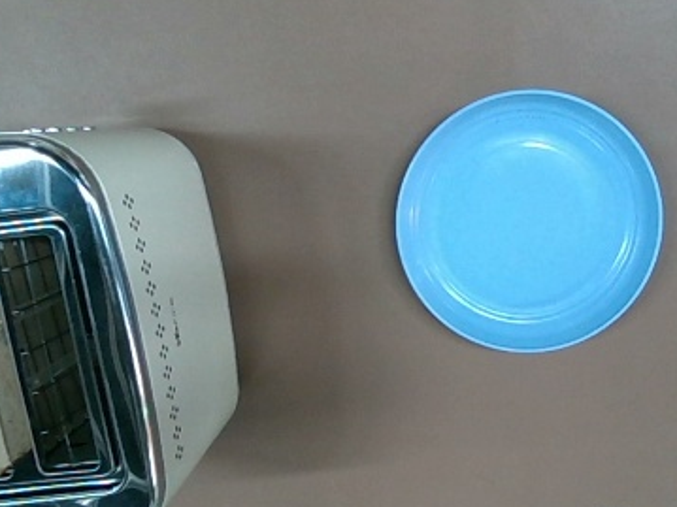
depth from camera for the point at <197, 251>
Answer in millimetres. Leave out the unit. 533
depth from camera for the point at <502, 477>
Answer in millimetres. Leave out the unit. 597
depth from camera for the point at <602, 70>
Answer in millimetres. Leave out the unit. 526
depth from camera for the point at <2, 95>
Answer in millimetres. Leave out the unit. 597
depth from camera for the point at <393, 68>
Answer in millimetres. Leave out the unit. 549
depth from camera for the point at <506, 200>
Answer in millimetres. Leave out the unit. 545
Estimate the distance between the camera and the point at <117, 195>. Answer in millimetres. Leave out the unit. 432
